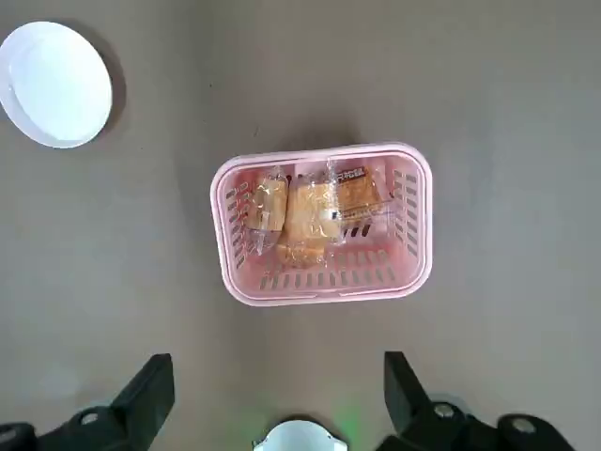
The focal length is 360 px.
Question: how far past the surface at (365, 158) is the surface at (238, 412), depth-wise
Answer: 6.3 inches.

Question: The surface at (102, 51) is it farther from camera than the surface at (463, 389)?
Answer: Nope.

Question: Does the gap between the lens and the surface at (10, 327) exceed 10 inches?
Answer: Yep.

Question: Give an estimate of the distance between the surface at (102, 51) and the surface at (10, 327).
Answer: 21.6 inches.

